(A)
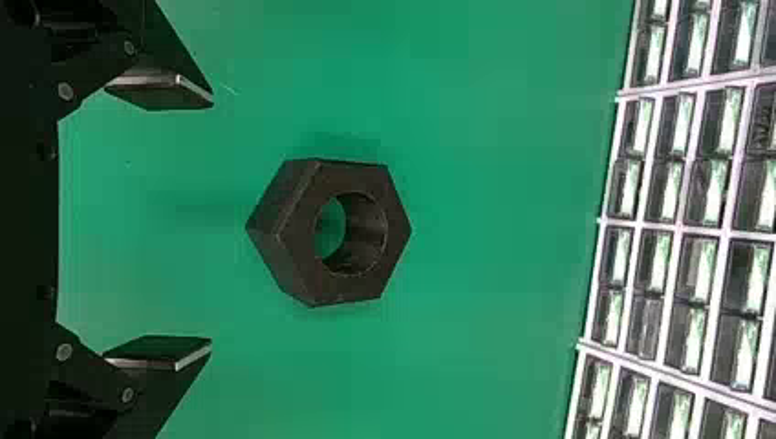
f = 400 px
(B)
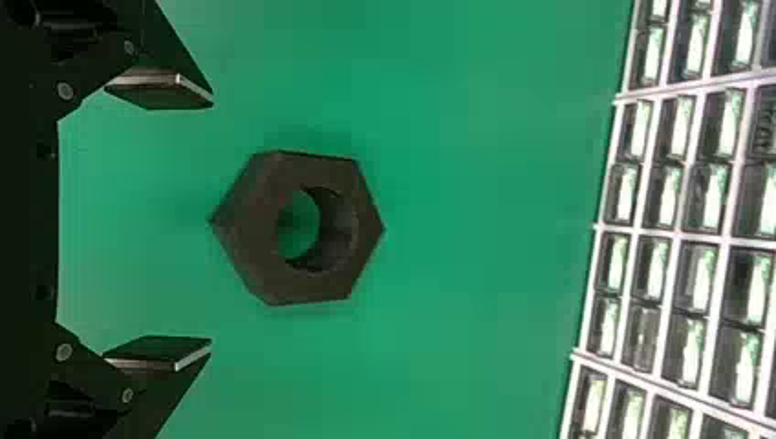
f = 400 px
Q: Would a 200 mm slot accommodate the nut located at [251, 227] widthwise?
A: yes
